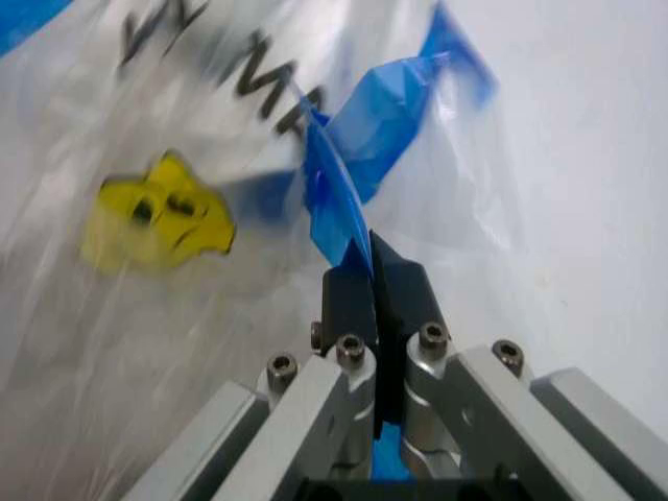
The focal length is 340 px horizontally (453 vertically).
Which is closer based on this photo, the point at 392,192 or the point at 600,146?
the point at 600,146

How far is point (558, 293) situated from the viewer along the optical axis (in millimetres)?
236

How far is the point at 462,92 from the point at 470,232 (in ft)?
0.25

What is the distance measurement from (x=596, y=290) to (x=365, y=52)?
0.654 feet

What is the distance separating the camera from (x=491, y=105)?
0.23 meters

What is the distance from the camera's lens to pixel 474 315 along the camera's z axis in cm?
26.5

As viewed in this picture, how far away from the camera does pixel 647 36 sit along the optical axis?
18.5cm

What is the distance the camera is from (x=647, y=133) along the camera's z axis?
7.68 inches

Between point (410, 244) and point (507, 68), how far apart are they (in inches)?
4.46

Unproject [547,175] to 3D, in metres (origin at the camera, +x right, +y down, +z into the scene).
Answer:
(0.144, -0.039, 0.221)

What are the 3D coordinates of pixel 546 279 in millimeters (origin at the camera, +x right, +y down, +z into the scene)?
(154, 13, 237)

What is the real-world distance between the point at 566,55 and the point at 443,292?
0.469ft

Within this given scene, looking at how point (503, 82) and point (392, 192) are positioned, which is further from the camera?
point (392, 192)

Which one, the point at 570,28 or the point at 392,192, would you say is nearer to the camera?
the point at 570,28

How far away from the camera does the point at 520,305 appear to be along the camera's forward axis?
0.816ft

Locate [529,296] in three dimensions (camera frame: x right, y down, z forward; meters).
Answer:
(0.146, 0.023, 0.245)

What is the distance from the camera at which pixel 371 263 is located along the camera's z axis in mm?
118

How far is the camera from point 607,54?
7.63 inches

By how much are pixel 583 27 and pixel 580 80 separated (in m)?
0.02

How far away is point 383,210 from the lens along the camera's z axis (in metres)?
0.28
